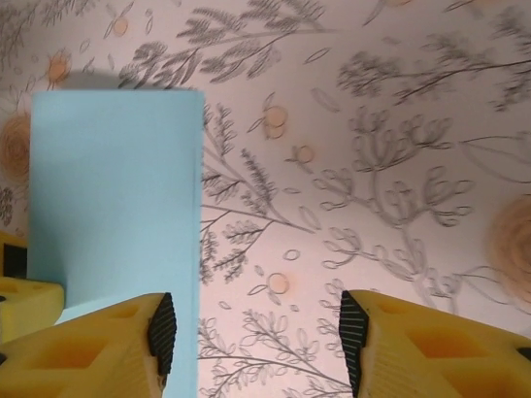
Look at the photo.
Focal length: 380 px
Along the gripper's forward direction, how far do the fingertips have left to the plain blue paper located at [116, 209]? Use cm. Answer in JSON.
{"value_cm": 8}
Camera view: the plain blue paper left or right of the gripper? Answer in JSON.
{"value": "left"}
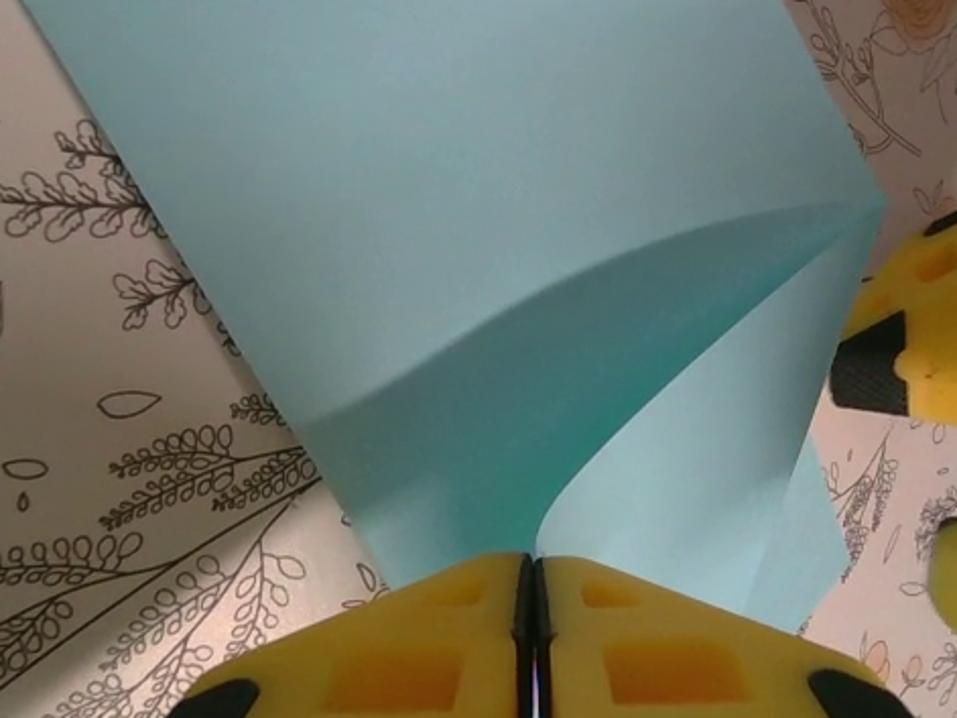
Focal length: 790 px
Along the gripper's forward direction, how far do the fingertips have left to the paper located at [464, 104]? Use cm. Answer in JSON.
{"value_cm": 5}
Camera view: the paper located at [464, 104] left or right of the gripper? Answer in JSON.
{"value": "left"}
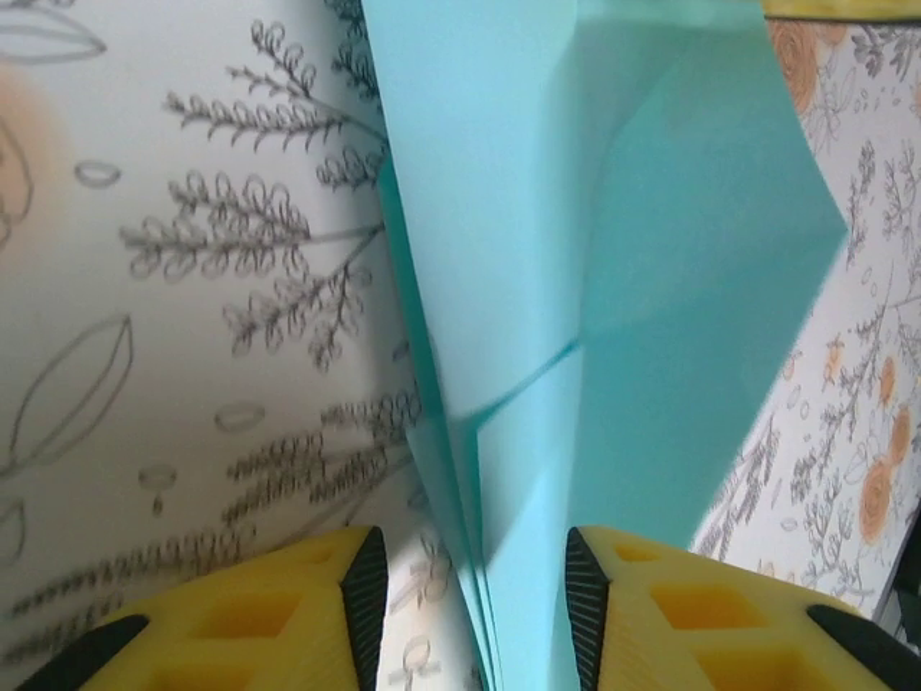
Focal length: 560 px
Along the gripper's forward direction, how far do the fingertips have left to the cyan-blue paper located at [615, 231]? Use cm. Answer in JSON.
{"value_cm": 6}
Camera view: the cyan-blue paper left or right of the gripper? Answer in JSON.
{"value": "right"}
